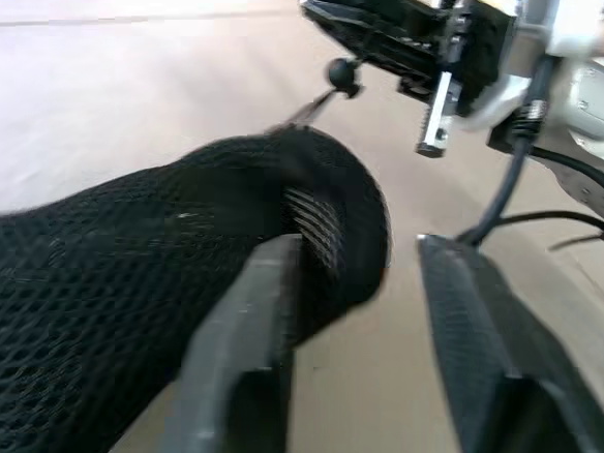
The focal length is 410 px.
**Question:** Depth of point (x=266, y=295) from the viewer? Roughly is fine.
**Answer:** It's about 7cm away.

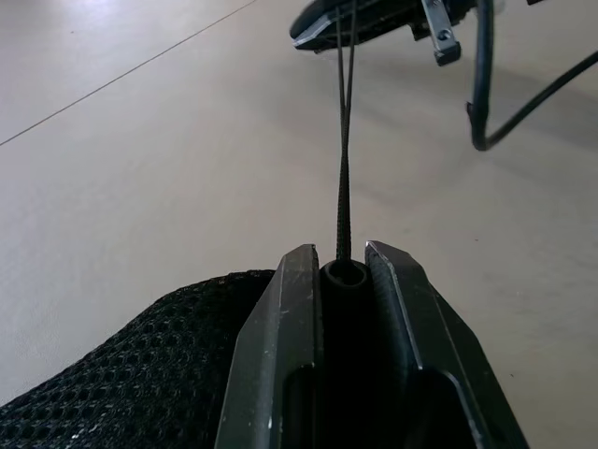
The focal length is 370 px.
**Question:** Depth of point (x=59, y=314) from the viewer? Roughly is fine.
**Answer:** It's about 15cm away.

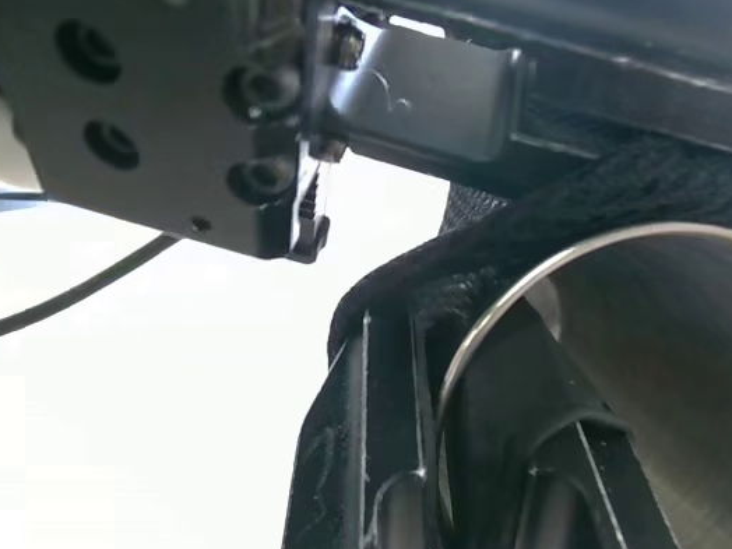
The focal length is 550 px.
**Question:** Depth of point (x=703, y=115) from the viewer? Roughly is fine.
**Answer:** It's about 6cm away.

